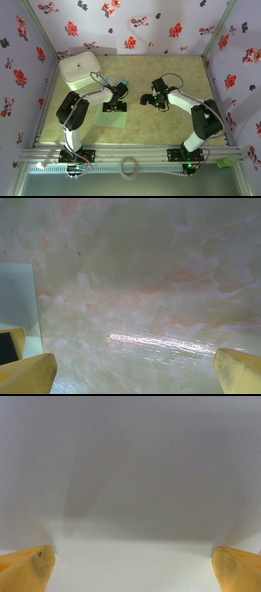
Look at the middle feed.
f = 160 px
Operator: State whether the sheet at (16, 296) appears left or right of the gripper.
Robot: Left for the sheet at (16, 296).
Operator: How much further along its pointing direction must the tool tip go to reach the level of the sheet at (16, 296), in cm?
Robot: 10.5 cm more.
